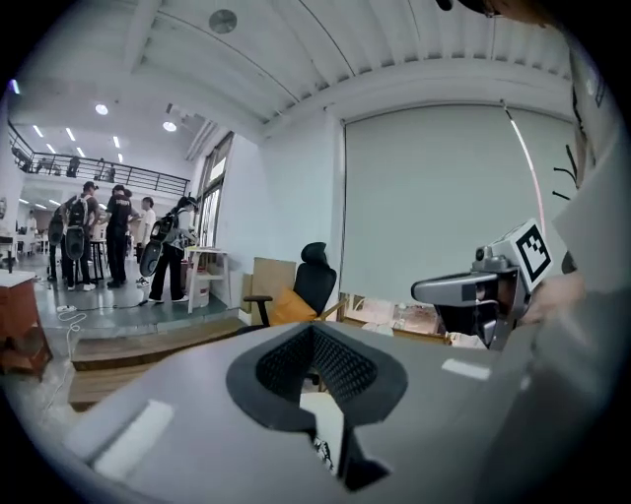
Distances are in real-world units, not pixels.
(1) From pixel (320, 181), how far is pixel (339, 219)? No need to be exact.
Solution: 39 cm
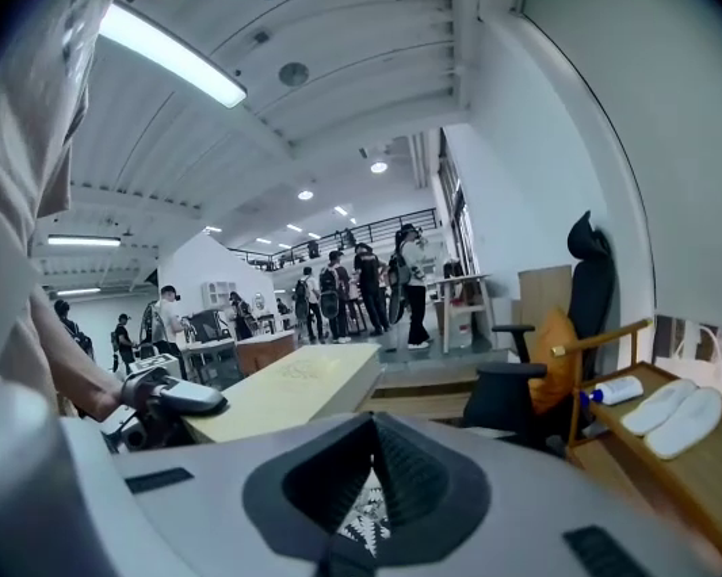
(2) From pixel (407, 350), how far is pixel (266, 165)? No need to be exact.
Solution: 290 cm
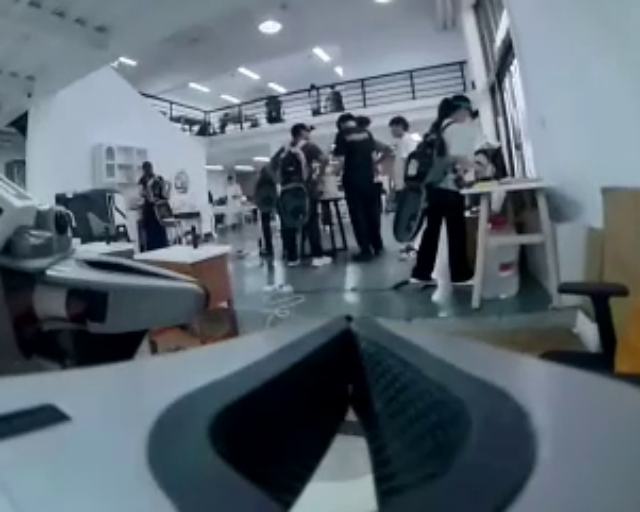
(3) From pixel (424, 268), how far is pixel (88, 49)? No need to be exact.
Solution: 383 cm
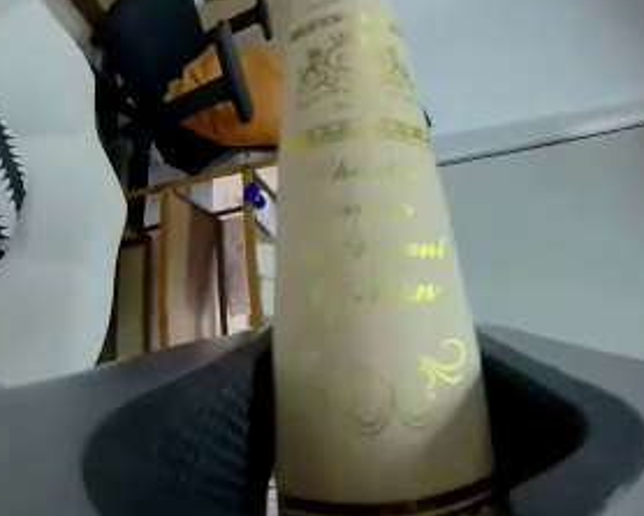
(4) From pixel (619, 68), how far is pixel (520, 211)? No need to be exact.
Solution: 88 cm
